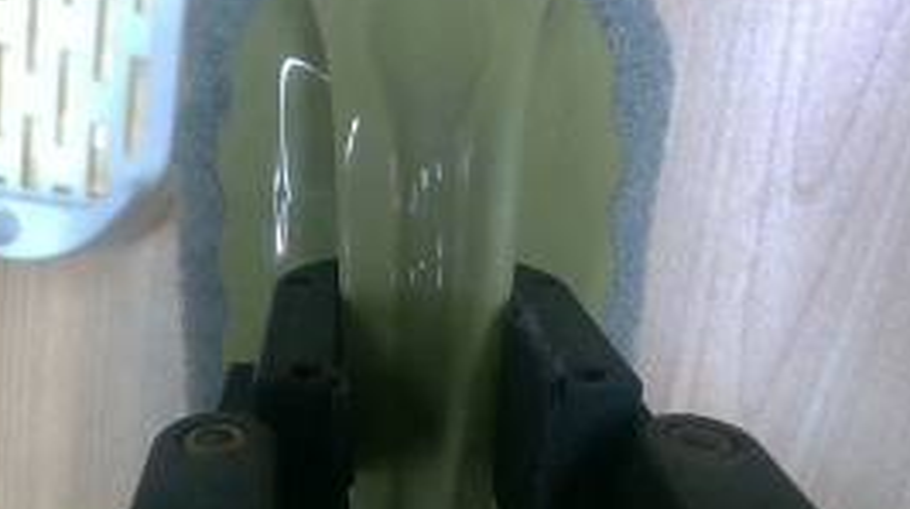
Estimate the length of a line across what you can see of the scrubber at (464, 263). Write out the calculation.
Physical size ≈ 8.1 cm
Edges: (183, 231), (642, 284)
Apparent size = √((642 - 183)² + (284 - 231)²) = 462 px
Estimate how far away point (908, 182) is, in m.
0.15
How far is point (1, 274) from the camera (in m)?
0.21
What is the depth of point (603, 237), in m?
0.12
